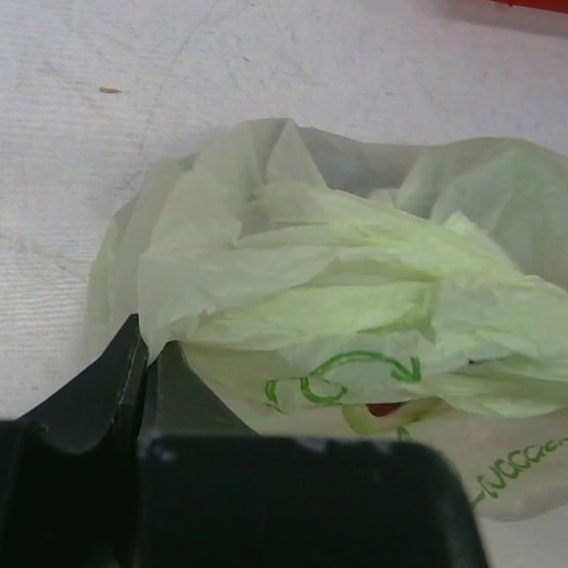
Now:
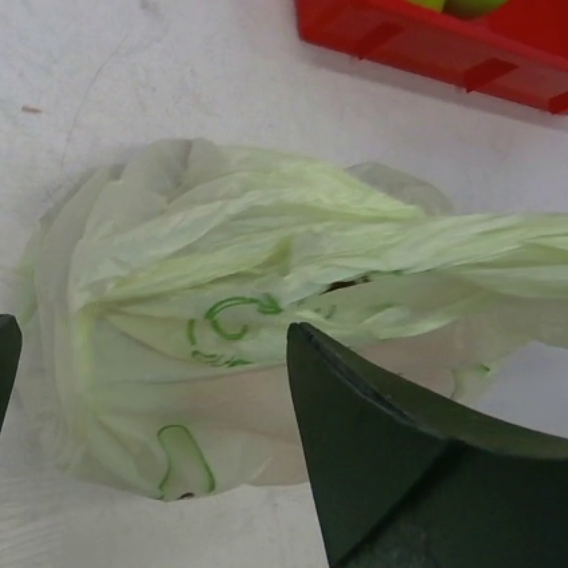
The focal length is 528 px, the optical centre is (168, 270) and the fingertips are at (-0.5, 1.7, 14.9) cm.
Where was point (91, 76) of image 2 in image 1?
[176, 50]
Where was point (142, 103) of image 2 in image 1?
[233, 76]
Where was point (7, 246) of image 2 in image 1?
[80, 237]
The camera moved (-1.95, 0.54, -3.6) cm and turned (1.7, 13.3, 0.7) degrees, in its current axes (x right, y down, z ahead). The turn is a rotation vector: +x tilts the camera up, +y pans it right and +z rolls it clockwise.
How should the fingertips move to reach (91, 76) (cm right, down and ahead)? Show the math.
Match in image 1: (176, 50)
Lens distortion: small
With the camera's turn undone = (176, 50) rotated by (-1.7, -13.3, -0.7) degrees = (50, 64)
Disparity in x = 50 − 91 = -41 px
Pixels from centre = 50 − 168 = -118 px
Depth = (focal length × move right − pixels from centre × move ahead) / disparity = (528 × (-1.95) − (-118) × (-3.6)) / (-41) = (-1029.6 − 424.8) / (-41) = -1454.4 / (-41) = 35.5 cm
Right of the camera = (x − centre x) × depth / focal length = (91 − 168) × 35.5 / 528 = -5.2 cm
Down from the camera = (y − centre y) × depth / focal length = (76 − 270) × 35.5 / 528 = -13.0 cm
Offset = (right, down, depth) − fingertips = (-5.2, -13.0, 35.5) − (-0.5, 1.7, 14.9) = (-4.7, -14.7, 20.6) cm
Is that point where the fingertips would close? no
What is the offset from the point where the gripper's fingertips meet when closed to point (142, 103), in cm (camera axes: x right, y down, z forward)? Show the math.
Match in image 1: (233, 76)
Lens distortion: small
With the camera's turn undone = (233, 76) rotated by (-1.7, -13.3, -0.7) degrees = (108, 94)
Disparity in x = 108 − 142 = -34 px
Pixels from centre = 108 − 168 = -60 px
Depth = (focal length × move right − pixels from centre × move ahead) / disparity = (528 × (-1.95) − (-60) × (-3.6)) / (-34) = (-1029.6 − 216) / (-34) = -1245.6 / (-34) = 36.6 cm
Right of the camera = (x − centre x) × depth / focal length = (142 − 168) × 36.6 / 528 = -1.8 cm
Down from the camera = (y − centre y) × depth / focal length = (103 − 270) × 36.6 / 528 = -11.6 cm
Offset = (right, down, depth) − fingertips = (-1.8, -11.6, 36.6) − (-0.5, 1.7, 14.9) = (-1.3, -13.3, 21.7) cm
Is that point where the fingertips would close? no
